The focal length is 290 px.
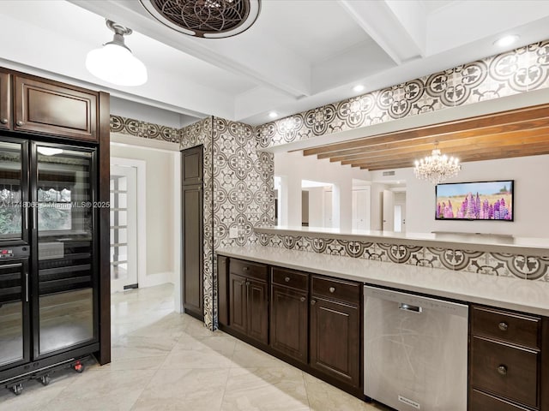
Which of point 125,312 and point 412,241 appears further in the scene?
point 125,312

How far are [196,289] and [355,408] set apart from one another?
2158mm

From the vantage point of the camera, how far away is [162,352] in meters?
2.69

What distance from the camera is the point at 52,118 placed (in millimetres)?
2172

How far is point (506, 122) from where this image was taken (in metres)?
3.02

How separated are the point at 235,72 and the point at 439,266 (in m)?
2.16

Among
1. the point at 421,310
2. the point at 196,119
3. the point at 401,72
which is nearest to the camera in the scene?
the point at 421,310

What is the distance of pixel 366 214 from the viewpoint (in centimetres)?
852

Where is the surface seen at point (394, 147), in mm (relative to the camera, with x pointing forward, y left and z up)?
(4543, -1896, 917)

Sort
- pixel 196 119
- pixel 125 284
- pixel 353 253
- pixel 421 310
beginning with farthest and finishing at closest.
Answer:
pixel 125 284 > pixel 196 119 > pixel 353 253 > pixel 421 310

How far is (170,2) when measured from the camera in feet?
4.43

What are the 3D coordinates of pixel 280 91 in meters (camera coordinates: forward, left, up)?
(2.47, -0.06, 0.99)

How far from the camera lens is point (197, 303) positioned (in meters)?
3.46

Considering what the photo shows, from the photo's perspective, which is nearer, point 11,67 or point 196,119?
point 11,67

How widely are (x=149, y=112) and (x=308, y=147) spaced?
1.89m

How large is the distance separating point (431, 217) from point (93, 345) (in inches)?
262

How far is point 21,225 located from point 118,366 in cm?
138

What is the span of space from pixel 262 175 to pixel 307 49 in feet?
5.45

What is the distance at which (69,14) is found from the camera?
6.11 ft

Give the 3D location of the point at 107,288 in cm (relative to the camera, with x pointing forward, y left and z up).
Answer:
(243, 141, -70)

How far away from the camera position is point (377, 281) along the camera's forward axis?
1904 mm

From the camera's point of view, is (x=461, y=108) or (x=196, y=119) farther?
(x=196, y=119)

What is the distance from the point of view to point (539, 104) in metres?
1.91
